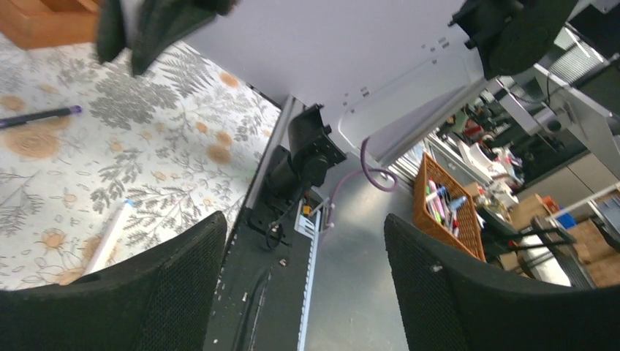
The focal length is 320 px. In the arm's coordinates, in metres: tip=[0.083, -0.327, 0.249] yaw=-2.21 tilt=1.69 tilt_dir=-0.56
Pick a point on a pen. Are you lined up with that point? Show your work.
Pen: at (20, 120)
Going straight down, the gripper lands: below the image
Offset right in the image ≈ -0.217 m
Offset up in the image ≈ 0.190 m
Image right, in the arm's axes = (cos(yaw), sin(yaw)) = (cos(-2.21), sin(-2.21)) = (-0.597, -0.803)
Image up, in the arm's axes = (-sin(yaw), cos(yaw)) = (0.803, -0.597)
Move = offset right × image right + offset up × image up = -0.217 × (-0.597, -0.803) + 0.190 × (0.803, -0.597) = (0.282, 0.061) m
New position = tip + move = (0.083, -0.327) + (0.282, 0.061) = (0.365, -0.266) m
Distance to move = √(0.282² + 0.061²) = 0.289 m
Lined up (within 0.02 m)? 0.289 ≥ 0.02, so no
